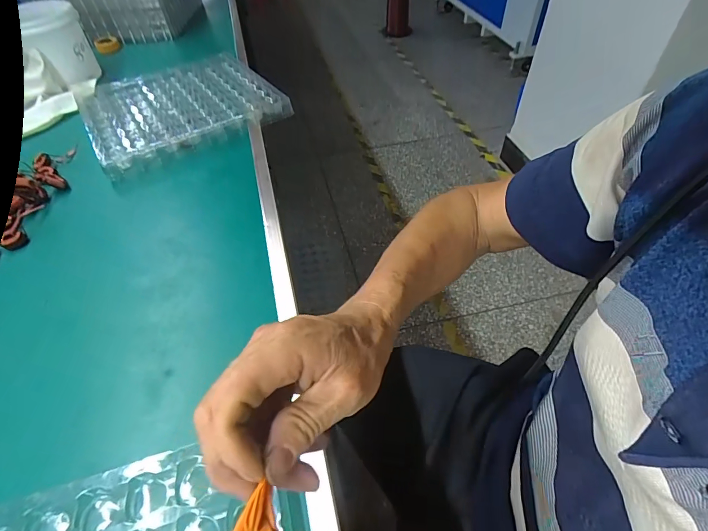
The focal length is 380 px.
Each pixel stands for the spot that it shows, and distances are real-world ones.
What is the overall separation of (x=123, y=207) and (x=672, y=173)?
1.826 feet

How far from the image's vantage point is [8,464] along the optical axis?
29.7 cm

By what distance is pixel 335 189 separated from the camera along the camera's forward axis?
160.7cm

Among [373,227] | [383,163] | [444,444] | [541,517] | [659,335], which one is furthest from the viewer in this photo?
[383,163]

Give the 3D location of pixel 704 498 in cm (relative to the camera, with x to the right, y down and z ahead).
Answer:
(14.5, 9.6, 15.8)

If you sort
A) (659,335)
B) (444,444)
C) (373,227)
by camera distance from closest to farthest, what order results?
(659,335) < (444,444) < (373,227)

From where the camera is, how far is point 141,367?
34.7cm

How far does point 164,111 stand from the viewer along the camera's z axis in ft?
1.977

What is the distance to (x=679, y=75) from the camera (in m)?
1.006

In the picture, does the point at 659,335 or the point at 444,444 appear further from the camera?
the point at 444,444

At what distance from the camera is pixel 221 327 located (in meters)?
0.371

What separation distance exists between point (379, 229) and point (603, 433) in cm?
127.1

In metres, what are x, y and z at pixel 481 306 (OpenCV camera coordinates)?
(0.412, 0.132, 1.239)

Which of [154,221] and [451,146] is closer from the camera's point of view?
[154,221]

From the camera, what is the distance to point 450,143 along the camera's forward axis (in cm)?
189.1

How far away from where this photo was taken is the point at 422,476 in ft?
1.410

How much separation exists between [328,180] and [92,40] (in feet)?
2.972

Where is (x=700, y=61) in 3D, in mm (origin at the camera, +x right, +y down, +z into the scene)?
(939, -552, 1035)

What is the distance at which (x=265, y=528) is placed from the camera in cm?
16.9

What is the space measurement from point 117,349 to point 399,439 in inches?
12.41

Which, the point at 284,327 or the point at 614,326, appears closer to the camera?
the point at 284,327

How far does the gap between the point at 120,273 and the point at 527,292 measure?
1.175 meters

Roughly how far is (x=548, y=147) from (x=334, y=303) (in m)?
1.379
